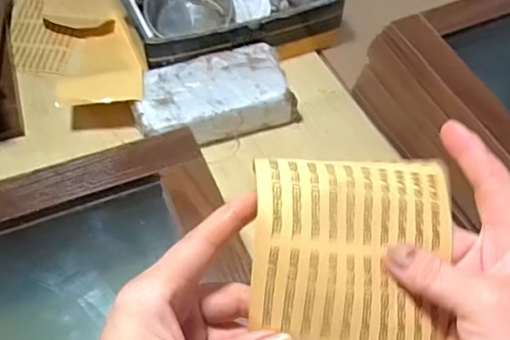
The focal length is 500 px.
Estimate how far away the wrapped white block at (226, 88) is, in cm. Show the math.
Endpoints: (136, 119), (288, 81)
Actual size ≈ 21.4 cm
Size in the image = √((288 - 136)² + (119 - 81)²) = 157 px
Depth = focal length × actual size / size in the image = 500 × 21.4 / 157 = 68.2 cm
